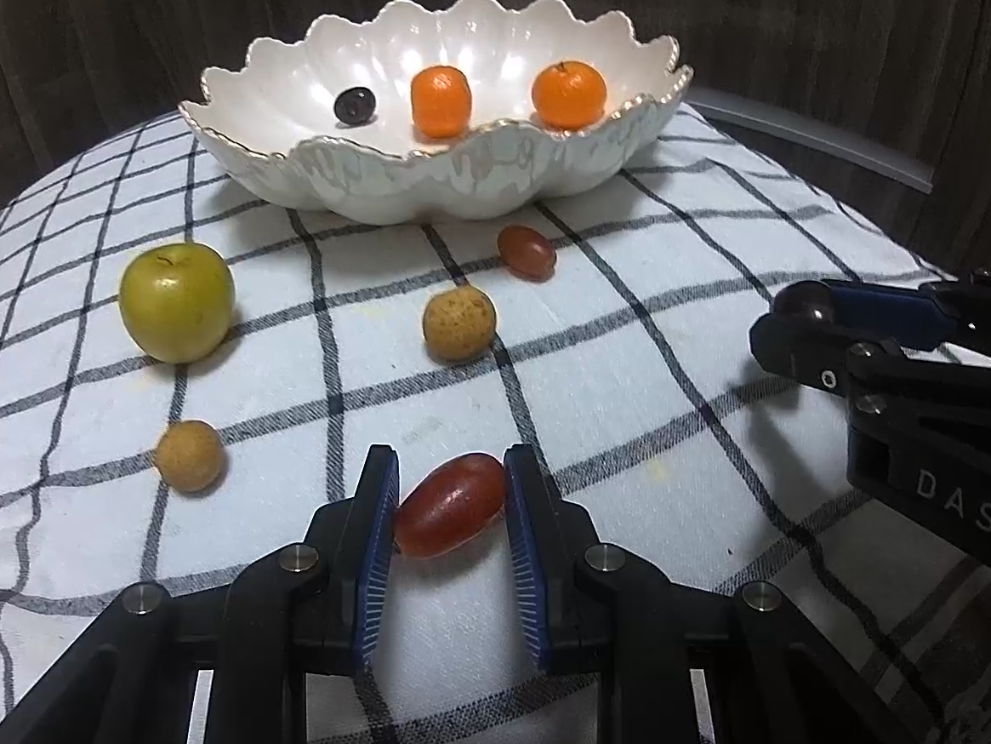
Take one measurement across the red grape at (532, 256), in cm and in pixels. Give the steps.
Physical size: about 2.7 cm
Endpoints: (497, 239), (555, 268)
Size in pixels = sqrt((555 - 497)^2 + (268 - 239)^2) = 65 px
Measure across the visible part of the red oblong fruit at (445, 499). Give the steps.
Physical size: about 1.8 cm
Endpoints: (429, 473), (470, 539)
Size in pixels = sqrt((470 - 429)^2 + (539 - 473)^2) = 78 px
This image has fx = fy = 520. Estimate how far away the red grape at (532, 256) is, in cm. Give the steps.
Distance from the camera = focal length * physical size / size in pixels = 520 * 2.7 / 65 = 21.6 cm
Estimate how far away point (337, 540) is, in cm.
8.3
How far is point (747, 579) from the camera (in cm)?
11.5
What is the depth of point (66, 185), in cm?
33.2
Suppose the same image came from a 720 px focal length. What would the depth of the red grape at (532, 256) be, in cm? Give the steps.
Distance from the camera = focal length * physical size / size in pixels = 720 * 2.7 / 65 = 29.9 cm
